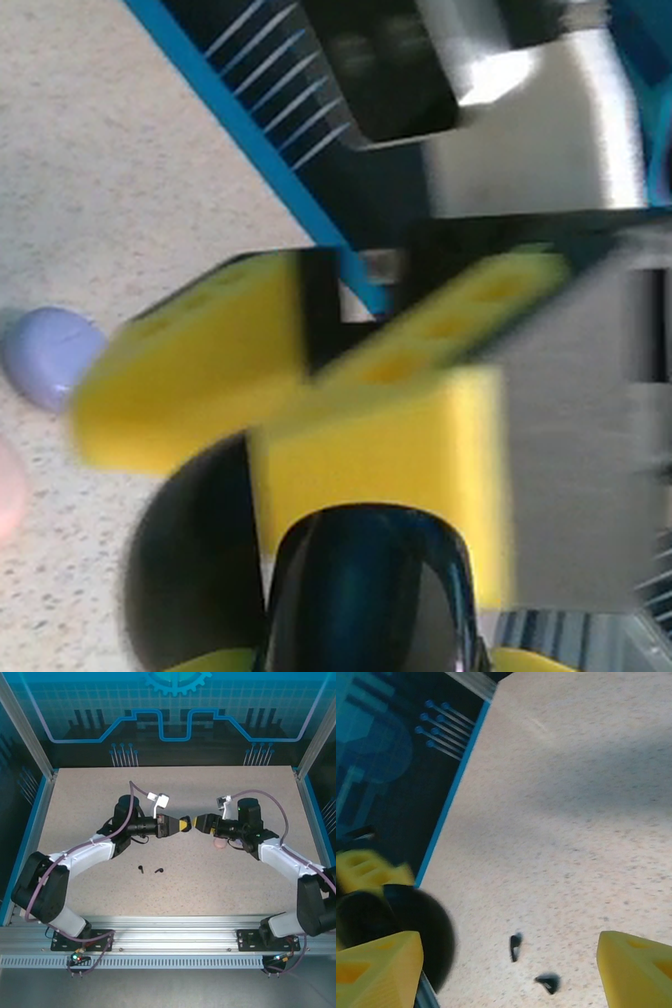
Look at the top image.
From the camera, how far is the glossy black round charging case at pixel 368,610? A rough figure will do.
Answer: About 7 centimeters
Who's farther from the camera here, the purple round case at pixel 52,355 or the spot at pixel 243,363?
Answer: The purple round case at pixel 52,355
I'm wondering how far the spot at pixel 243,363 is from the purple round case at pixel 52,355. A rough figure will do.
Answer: About 20 centimeters
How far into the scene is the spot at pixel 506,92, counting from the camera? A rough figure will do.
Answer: About 19 centimeters
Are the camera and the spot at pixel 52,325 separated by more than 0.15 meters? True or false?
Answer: True
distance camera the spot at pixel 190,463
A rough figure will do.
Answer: About 13 centimeters
